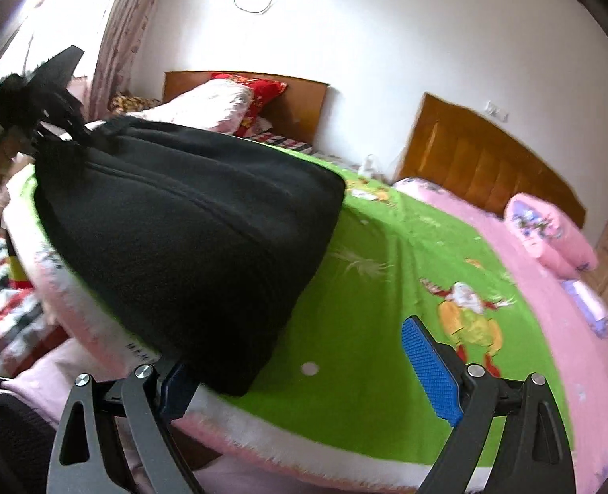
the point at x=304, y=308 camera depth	17 centimeters.
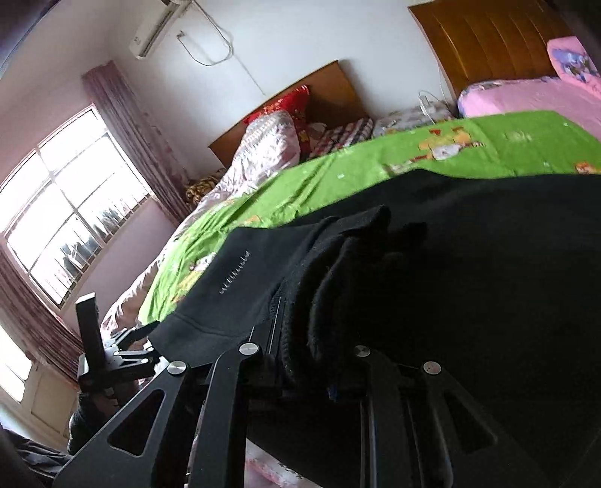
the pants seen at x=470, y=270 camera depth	13 centimeters.
